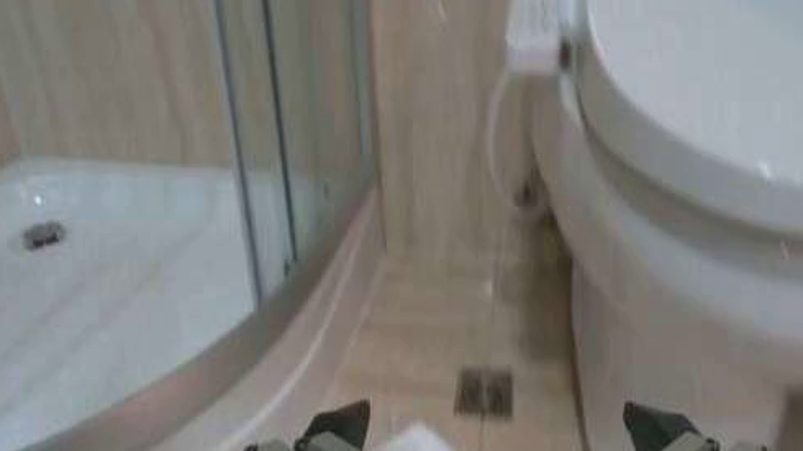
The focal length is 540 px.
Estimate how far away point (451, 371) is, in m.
0.95
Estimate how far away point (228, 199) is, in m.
1.12
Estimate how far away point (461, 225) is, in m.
1.09
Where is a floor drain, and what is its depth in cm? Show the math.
Pixel: (484, 392)
Opposite edges: (456, 393), (513, 393)
Size in pixels = 513 - 456 = 57 px
Actual size ≈ 9.8 cm
Distance from the camera = focal length · actual size / size in pixels = 540 · 9.8 / 57 = 92.8 cm
